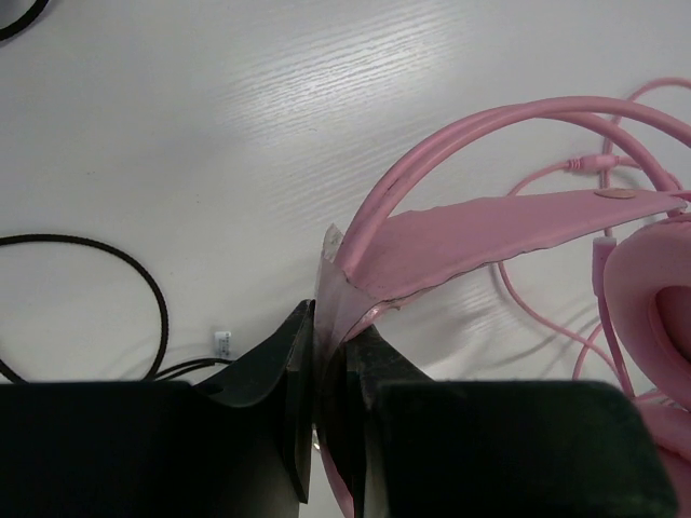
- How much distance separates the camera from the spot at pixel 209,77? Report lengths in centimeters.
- Looks like 26.4 cm.
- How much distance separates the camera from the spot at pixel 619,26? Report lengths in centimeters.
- Looks like 32.0 cm.
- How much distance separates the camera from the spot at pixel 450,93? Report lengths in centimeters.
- Looks like 29.8 cm.
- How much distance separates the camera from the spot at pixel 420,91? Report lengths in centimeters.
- Looks like 29.3 cm.
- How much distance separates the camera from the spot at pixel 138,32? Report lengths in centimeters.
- Looks like 25.2 cm.
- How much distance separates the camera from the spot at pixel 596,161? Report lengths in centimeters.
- Looks like 32.6 cm.
